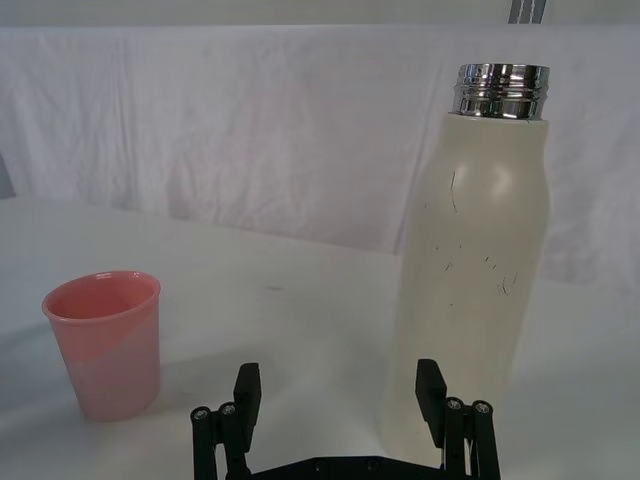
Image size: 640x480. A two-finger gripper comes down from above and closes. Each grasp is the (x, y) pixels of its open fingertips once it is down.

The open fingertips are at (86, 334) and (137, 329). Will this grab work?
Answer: No

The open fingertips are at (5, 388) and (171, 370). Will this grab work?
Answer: No

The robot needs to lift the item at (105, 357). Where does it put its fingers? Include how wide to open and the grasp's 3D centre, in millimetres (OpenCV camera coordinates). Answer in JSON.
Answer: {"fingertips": [[30, 350], [180, 315]], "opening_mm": 89, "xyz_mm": [-142, 57, 262]}

